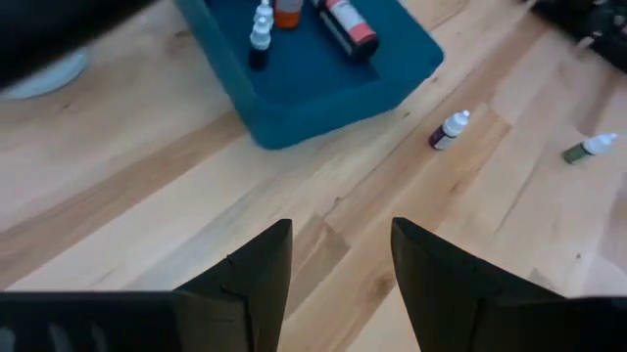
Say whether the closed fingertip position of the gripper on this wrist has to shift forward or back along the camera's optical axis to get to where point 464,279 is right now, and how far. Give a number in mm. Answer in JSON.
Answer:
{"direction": "back", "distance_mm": 46}

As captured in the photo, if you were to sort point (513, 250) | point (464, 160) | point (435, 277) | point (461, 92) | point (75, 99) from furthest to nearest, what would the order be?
point (461, 92)
point (464, 160)
point (513, 250)
point (75, 99)
point (435, 277)

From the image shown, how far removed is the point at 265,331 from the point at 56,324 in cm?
4.5

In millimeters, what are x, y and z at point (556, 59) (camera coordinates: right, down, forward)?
(365, -182, 476)

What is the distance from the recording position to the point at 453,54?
411 mm

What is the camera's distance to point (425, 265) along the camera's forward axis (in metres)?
0.078

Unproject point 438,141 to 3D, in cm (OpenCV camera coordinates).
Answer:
(12.1, -3.7, 31.3)

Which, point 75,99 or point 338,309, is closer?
point 338,309

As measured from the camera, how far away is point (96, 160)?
9.16 inches

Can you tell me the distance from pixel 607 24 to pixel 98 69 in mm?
693

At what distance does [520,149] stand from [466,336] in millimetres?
364

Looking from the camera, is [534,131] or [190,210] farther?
[534,131]

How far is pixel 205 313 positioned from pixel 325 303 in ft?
0.653

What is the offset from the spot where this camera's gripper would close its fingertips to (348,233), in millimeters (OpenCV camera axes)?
(16, 25, 147)

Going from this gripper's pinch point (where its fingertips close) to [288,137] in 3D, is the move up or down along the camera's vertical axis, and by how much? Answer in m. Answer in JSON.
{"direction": "up", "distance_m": 0.053}

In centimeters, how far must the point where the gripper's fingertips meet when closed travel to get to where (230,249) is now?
14.2

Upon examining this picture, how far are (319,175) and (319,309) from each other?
0.108m

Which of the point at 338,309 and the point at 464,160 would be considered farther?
the point at 464,160

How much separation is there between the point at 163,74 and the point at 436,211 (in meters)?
0.275

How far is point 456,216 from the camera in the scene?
29.1cm

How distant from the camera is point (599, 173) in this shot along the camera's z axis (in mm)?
372

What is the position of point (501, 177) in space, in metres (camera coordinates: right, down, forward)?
(0.193, -0.002, 0.329)

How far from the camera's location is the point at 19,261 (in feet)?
0.634

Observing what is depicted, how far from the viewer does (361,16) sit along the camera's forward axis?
35.5cm

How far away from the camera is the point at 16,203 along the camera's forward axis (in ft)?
0.679

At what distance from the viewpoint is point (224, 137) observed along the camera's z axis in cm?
26.8

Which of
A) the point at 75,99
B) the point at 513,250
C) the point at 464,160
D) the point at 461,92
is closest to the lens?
the point at 75,99
